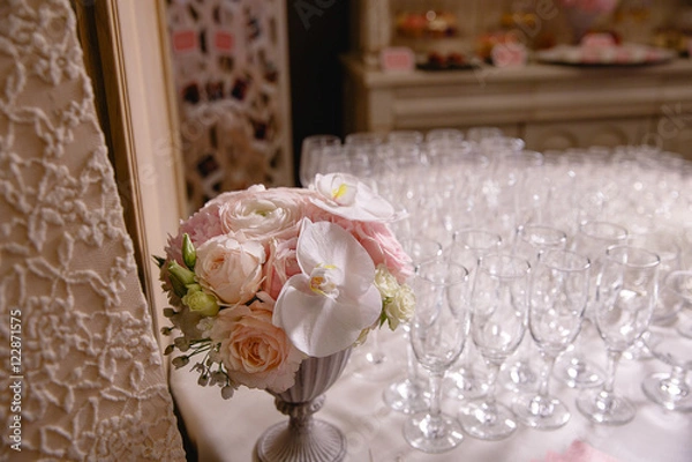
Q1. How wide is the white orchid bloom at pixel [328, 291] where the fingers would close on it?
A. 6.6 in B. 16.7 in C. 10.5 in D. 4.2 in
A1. D

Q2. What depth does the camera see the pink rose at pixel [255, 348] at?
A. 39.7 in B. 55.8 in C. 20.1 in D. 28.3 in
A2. D

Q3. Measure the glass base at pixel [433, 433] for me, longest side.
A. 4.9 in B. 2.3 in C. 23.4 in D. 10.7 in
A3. B

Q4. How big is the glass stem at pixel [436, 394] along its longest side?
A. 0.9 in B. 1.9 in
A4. B

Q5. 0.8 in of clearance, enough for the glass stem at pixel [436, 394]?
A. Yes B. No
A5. A

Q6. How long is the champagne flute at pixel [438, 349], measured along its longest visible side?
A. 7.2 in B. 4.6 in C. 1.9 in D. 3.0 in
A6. A

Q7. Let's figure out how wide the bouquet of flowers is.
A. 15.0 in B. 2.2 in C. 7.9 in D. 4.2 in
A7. C

